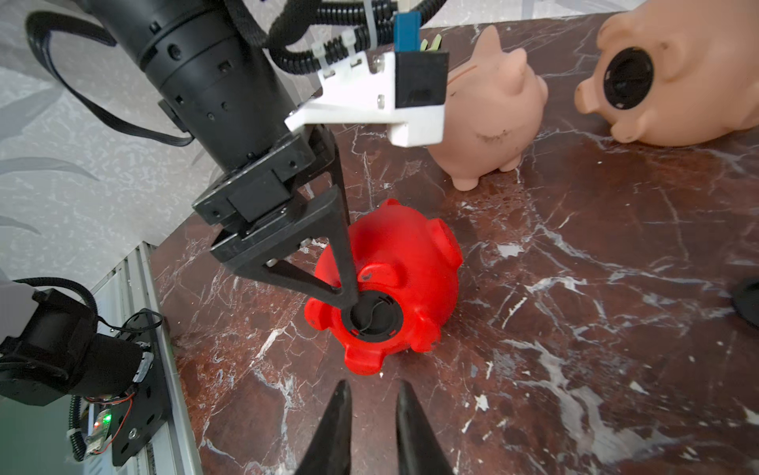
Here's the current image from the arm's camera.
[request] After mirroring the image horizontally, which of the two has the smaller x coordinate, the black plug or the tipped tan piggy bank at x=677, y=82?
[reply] the tipped tan piggy bank
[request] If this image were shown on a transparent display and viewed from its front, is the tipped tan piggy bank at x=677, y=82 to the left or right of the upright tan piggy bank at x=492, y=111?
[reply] right
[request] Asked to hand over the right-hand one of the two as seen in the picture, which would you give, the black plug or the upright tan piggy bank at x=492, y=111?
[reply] the upright tan piggy bank
